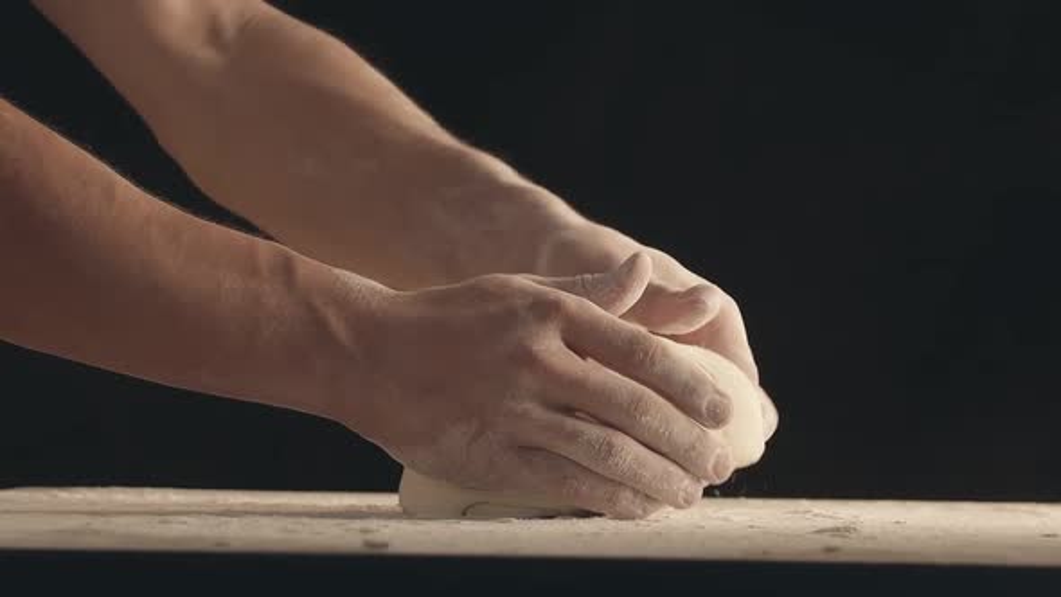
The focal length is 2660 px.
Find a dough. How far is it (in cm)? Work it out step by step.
Position in the image: (534, 506)
Edges: (409, 513), (757, 401)
Apparent size = sqrt((757 - 409)**2 + (513 - 401)**2) = 366 px
Real size ~ 17.0 cm
Depth = focal length * real size / apparent size = 2660 * 17.0 / 366 = 123.6 cm
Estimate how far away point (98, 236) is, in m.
1.155
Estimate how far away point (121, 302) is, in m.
1.161
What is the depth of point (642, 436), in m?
1.181
